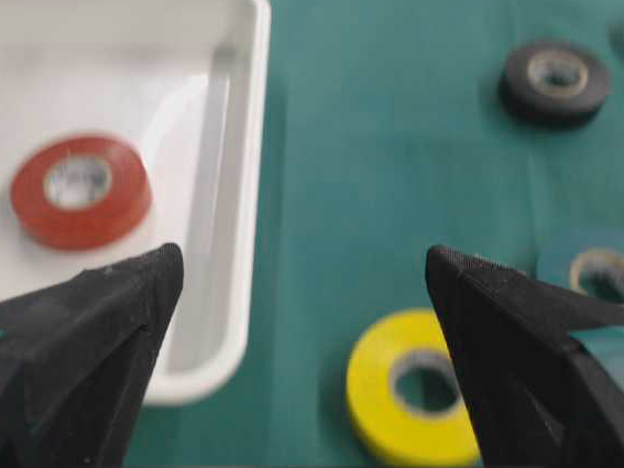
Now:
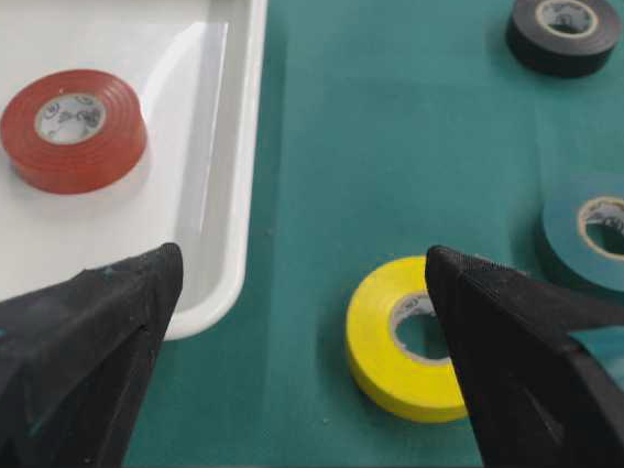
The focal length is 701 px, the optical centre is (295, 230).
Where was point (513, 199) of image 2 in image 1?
[508, 252]
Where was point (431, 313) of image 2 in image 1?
[430, 366]
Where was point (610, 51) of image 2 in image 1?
[600, 104]
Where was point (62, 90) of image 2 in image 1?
[69, 153]
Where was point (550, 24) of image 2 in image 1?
[541, 80]
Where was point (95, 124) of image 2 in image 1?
[101, 185]
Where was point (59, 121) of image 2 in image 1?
[68, 183]
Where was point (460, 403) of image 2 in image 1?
[459, 457]
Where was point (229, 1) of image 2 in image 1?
[230, 60]
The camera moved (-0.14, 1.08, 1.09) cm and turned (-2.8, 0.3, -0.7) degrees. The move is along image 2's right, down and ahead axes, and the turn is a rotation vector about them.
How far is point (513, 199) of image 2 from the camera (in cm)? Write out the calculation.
Same point in image 1: (508, 252)
Lens distortion: small
Corrected for the turn = (508, 252) rotated by (2.8, -0.3, 0.7) degrees = (504, 220)
Disparity in y = 220 - 199 = 21 px
Pixels from centre = 220 - 230 = -10 px
Depth = (focal length · move down - pixels from centre · move ahead) / disparity = (701 · 1.08 - (-10) · 1.09) / 21 = (757.08 - (-10.9)) / 21 = 767.98 / 21 = 36.6 cm
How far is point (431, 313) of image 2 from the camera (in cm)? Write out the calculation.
Same point in image 1: (430, 366)
Lens distortion: small
Corrected for the turn = (430, 366) rotated by (2.8, -0.3, 0.7) degrees = (424, 332)
Disparity in y = 332 - 313 = 19 px
Pixels from centre = 332 - 230 = 102 px
Depth = (focal length · move down - pixels from centre · move ahead) / disparity = (701 · 1.08 - 102 · 1.09) / 19 = (757.08 - 111.18) / 19 = 645.9 / 19 = 34.0 cm
